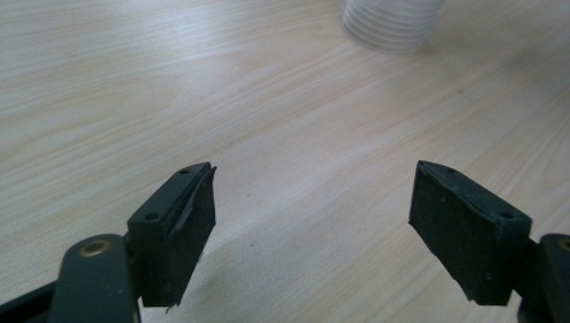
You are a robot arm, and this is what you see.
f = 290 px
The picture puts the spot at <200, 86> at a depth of 18 centimetres.
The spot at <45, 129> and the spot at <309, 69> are 16 centimetres apart.
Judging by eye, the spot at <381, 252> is 14 centimetres from the camera.
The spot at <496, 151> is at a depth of 19 centimetres.
